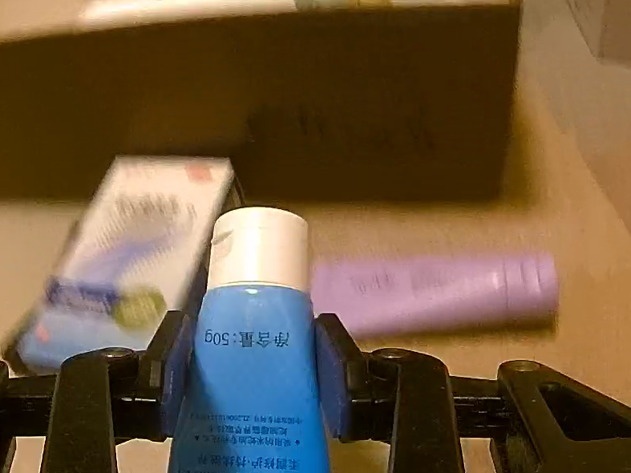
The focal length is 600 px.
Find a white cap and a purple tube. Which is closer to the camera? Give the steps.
White cap: at (259, 245), depth ≈ 14.3 cm
Purple tube: at (433, 293), depth ≈ 23.9 cm
Compare the depths: 14.3 < 23.9
Closer to the camera: white cap
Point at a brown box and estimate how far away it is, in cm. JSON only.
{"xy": [22, 86], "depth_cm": 28.5}
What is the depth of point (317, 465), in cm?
11.3
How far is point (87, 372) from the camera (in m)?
0.089
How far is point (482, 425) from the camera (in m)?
0.084
